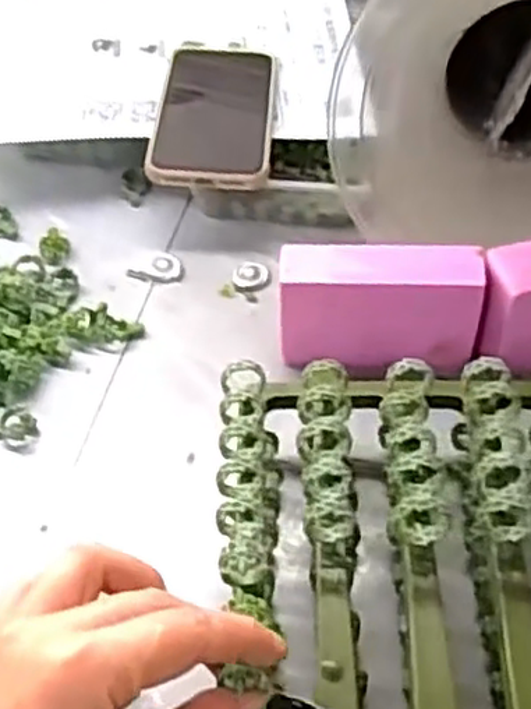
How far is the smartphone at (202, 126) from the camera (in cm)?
61.5
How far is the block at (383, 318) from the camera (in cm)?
50.7
